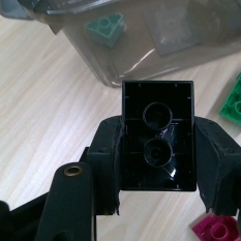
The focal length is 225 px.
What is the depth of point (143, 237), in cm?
19.5
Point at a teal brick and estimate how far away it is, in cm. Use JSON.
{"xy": [105, 28], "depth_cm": 14.8}
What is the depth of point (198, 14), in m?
0.16
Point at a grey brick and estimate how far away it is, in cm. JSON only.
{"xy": [172, 32], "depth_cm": 17.4}
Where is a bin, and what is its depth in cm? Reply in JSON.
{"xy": [167, 47], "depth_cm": 19.2}
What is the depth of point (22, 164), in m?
0.23
